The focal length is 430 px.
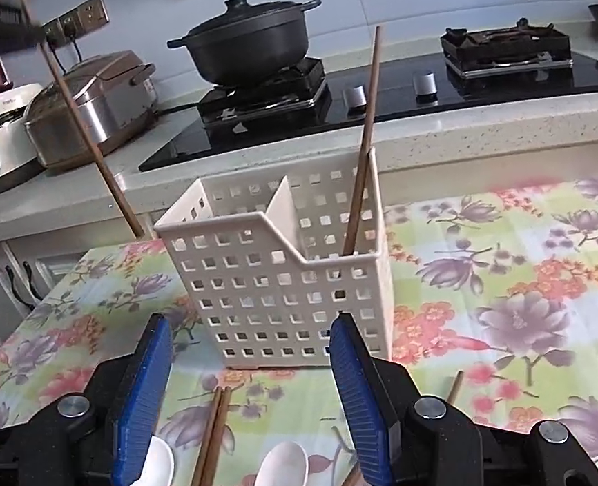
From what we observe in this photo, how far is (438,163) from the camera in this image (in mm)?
487

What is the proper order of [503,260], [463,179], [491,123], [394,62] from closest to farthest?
1. [503,260]
2. [491,123]
3. [463,179]
4. [394,62]

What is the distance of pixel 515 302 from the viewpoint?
33.7 cm

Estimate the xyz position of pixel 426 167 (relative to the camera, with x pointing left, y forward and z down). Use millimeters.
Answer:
(-156, 496, -90)

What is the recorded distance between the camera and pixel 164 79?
1.086m

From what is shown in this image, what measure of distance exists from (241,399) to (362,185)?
0.628ft

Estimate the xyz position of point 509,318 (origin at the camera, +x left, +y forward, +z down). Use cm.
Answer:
(-17.8, 32.3, 6.4)

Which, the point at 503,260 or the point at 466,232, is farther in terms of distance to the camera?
the point at 466,232

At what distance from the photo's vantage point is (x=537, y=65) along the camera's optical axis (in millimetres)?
580

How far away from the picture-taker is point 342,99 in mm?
684

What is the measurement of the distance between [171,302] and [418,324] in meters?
0.278

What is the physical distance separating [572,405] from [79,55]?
136.8 cm

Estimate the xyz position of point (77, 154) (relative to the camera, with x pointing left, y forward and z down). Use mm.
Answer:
(473, 815, -190)

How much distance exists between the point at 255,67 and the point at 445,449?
71.0 centimetres

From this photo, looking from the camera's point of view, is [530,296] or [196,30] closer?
[530,296]

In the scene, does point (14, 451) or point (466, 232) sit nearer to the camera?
point (14, 451)

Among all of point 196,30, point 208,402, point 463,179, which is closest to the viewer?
point 208,402

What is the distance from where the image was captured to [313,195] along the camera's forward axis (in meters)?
0.335

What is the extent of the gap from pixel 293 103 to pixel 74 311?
477mm

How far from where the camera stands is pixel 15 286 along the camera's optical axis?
784 mm

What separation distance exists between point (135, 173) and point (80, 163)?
302 mm

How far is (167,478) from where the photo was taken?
264 millimetres

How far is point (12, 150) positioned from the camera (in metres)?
0.886
